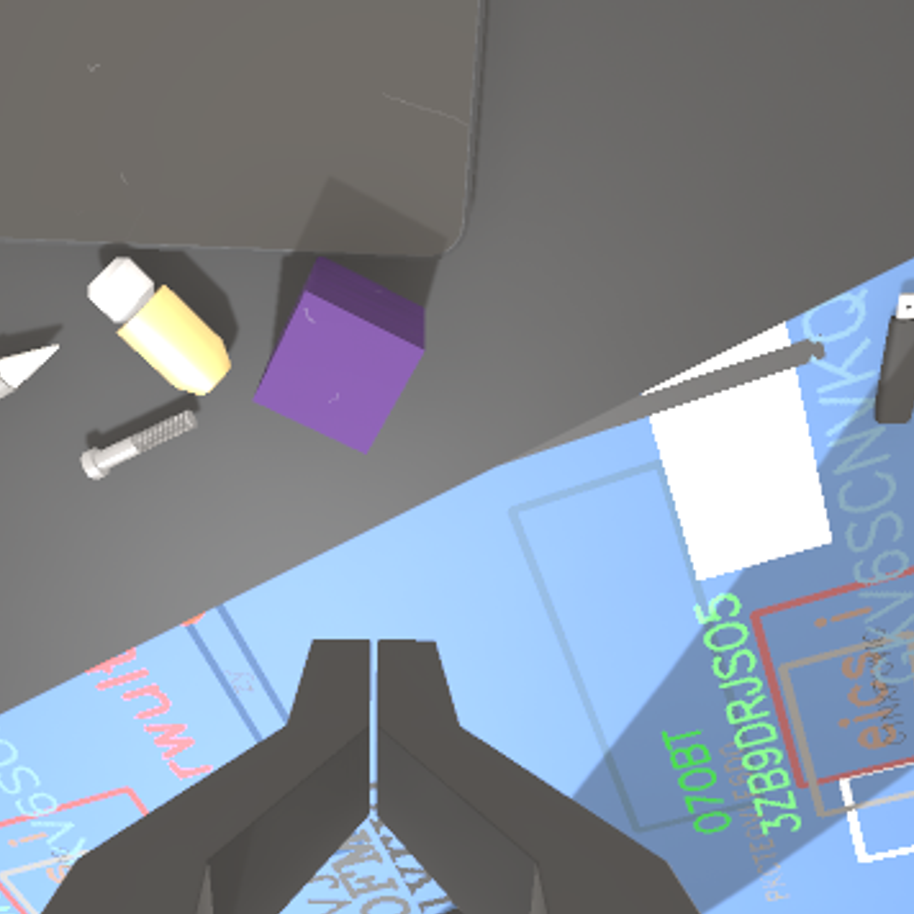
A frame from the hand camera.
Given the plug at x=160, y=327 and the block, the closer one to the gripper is the block.
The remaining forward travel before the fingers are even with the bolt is 0.163 m.
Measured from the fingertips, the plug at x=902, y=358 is 0.213 m away.
